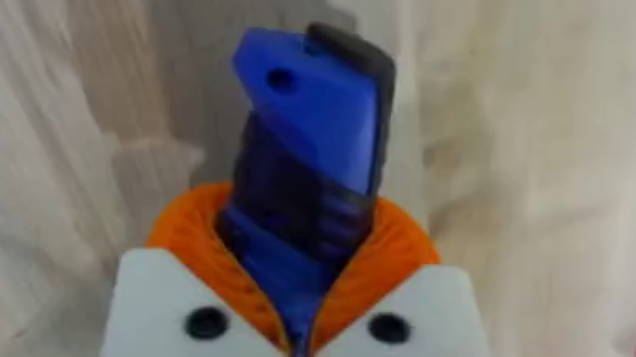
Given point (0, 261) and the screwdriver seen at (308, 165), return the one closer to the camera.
The screwdriver seen at (308, 165).

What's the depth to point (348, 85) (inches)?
I'd estimate 6.2 inches.

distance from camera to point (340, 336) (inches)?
Close to 5.2 inches.

